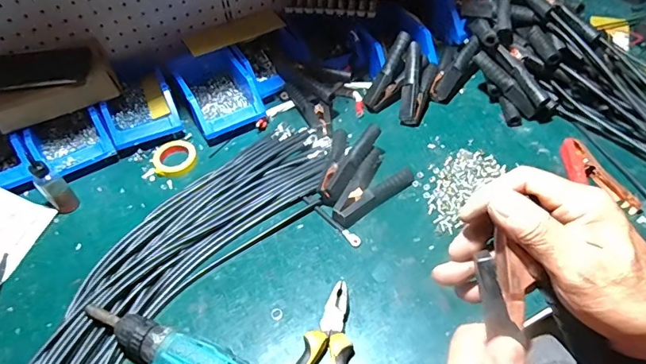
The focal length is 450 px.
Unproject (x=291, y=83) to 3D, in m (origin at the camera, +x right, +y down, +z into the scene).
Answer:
(-0.056, -0.178, 0.814)

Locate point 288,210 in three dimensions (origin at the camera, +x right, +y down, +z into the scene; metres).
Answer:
(-0.052, 0.043, 0.686)

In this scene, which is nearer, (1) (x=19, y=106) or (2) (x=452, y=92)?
(1) (x=19, y=106)

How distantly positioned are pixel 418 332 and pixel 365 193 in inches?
8.19

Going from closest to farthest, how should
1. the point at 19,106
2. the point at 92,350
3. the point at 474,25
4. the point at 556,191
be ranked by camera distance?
the point at 556,191 → the point at 92,350 → the point at 19,106 → the point at 474,25

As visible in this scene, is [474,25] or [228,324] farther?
[474,25]

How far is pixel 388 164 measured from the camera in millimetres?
730

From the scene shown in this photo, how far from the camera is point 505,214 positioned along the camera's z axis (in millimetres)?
280

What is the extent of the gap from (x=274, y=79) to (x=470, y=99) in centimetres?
36.9

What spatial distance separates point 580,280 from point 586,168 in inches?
18.79

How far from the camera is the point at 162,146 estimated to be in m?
0.780

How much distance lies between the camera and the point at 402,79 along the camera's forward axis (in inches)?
31.03

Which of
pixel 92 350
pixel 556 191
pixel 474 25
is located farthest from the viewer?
pixel 474 25

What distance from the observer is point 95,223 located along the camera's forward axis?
2.299ft

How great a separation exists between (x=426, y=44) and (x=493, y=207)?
0.637m

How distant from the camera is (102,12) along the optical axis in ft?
2.567

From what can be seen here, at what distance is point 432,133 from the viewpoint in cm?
76.8

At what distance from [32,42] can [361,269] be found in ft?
2.177

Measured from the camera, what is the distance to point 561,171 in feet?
2.312

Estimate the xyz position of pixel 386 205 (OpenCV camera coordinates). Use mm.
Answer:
(95, 35, 679)

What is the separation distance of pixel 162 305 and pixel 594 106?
2.380 ft

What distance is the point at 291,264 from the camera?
628mm
